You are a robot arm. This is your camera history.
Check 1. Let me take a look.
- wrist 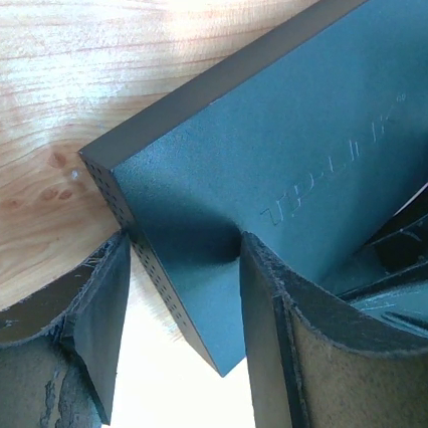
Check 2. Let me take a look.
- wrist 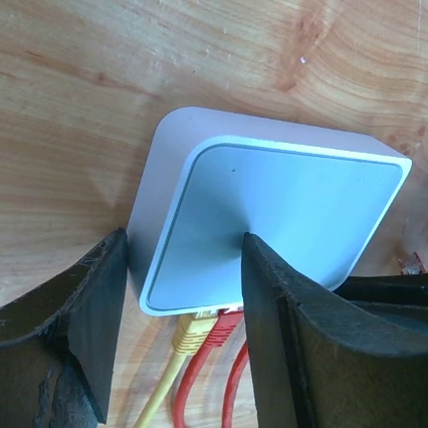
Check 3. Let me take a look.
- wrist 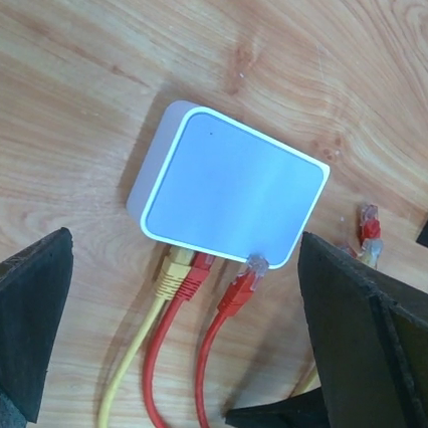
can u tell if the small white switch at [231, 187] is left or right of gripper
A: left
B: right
B: right
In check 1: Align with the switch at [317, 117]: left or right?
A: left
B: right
B: right
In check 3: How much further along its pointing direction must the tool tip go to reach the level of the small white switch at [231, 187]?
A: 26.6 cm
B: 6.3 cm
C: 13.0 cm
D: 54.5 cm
B: 6.3 cm
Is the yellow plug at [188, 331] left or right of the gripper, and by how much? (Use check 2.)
Right 0.2 cm
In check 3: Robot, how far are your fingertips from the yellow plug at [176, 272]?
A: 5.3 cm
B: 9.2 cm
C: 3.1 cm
B: 9.2 cm
